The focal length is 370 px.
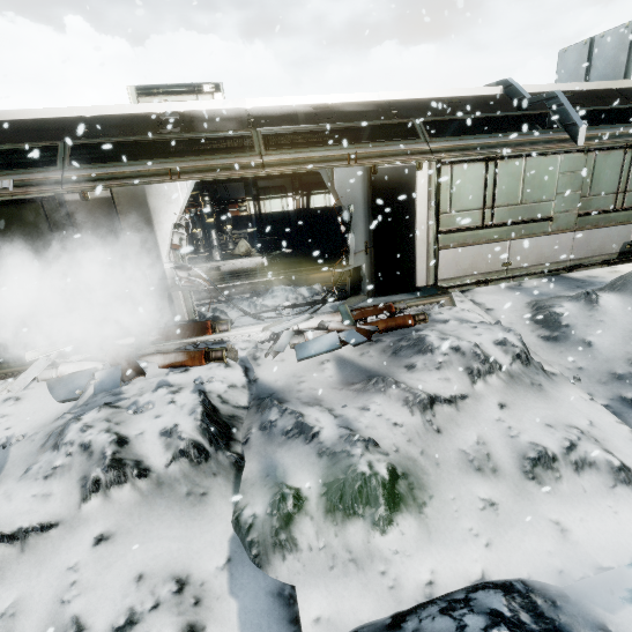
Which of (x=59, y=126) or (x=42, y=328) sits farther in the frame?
(x=59, y=126)

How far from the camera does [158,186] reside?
6.37m

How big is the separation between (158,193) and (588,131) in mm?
9727

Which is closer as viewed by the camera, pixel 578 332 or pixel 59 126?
pixel 578 332

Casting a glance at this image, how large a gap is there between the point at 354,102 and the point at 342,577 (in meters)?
10.1

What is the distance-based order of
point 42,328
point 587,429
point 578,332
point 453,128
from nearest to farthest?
point 587,429
point 578,332
point 42,328
point 453,128

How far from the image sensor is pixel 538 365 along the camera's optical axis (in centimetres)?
577

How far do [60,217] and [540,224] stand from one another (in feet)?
32.5

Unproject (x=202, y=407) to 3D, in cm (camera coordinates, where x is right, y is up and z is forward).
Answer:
(-140, -114, 463)

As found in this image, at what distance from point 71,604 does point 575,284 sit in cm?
1013

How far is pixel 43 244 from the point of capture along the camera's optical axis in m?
6.71

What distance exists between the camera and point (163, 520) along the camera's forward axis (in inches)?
151

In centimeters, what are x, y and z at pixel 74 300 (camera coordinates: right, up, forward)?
(-451, 27, 710)

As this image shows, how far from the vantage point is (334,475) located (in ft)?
12.9

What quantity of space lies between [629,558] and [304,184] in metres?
14.6

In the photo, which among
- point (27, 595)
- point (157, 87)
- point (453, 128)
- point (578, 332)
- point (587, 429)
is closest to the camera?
point (27, 595)

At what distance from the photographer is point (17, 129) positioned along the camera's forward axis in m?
8.21

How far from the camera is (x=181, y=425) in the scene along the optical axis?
4.39 metres

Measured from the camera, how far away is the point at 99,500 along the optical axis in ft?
12.7

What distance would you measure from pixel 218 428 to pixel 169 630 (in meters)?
2.00

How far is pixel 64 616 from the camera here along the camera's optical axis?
122 inches

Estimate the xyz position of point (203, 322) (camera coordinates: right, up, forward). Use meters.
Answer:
(-2.13, -0.14, 7.13)

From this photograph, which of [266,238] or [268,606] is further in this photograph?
[266,238]
